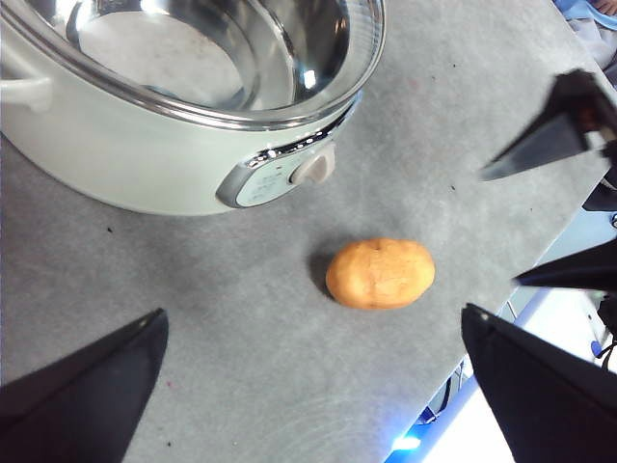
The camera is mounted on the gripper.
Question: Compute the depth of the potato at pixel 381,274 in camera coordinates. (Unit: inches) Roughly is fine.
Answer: Approximately 14 inches.

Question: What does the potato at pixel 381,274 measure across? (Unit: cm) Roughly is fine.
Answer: Approximately 6 centimetres.

